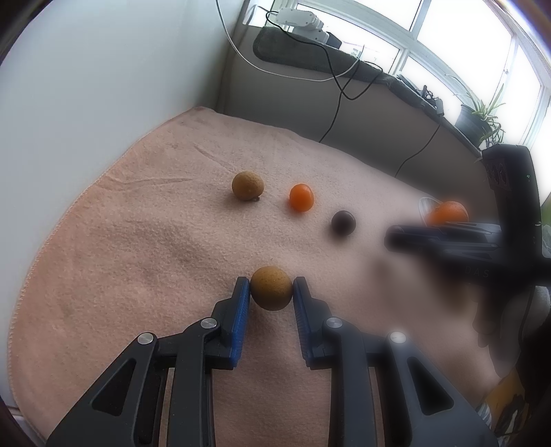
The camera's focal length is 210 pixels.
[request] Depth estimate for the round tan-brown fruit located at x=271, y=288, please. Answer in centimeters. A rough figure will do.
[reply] 11 centimetres
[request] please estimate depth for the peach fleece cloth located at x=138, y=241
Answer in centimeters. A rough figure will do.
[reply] 13 centimetres
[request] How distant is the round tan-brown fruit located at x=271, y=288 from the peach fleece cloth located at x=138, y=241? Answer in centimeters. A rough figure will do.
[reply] 10 centimetres
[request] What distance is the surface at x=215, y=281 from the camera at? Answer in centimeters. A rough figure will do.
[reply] 13 centimetres
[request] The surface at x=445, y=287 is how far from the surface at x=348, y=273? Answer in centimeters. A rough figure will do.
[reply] 16 centimetres
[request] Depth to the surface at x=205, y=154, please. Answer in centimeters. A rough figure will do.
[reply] 23 centimetres
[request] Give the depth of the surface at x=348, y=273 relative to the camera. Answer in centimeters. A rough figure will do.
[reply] 17 centimetres
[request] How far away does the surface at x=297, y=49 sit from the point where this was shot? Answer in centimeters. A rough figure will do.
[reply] 33 centimetres
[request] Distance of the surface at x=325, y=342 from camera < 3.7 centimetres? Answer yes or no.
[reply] no
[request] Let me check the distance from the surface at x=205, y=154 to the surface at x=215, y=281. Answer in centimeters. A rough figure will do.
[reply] 16 centimetres
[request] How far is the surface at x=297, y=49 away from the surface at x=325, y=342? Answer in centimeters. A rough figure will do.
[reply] 50 centimetres
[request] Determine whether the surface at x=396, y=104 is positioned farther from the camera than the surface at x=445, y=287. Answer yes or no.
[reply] yes
